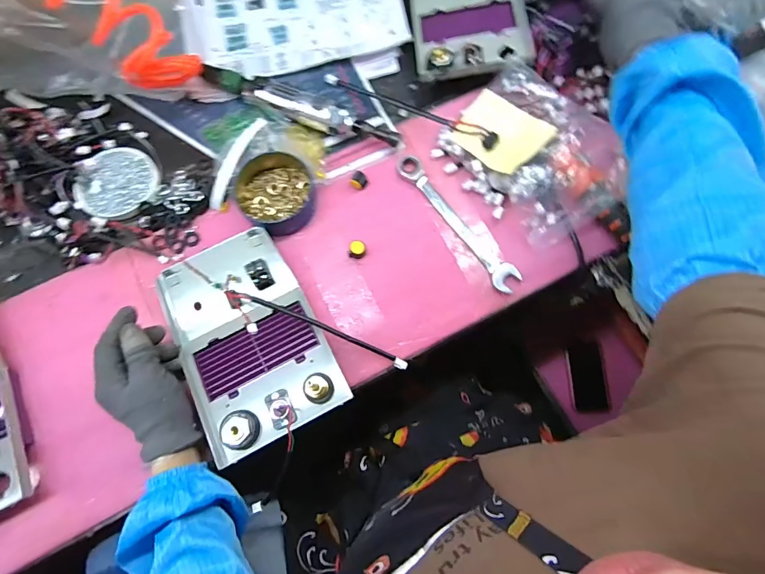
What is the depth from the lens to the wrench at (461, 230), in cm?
50.0
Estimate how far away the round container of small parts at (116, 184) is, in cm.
51.3
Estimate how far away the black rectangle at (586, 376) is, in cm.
81.8
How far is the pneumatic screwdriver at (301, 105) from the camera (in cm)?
52.9
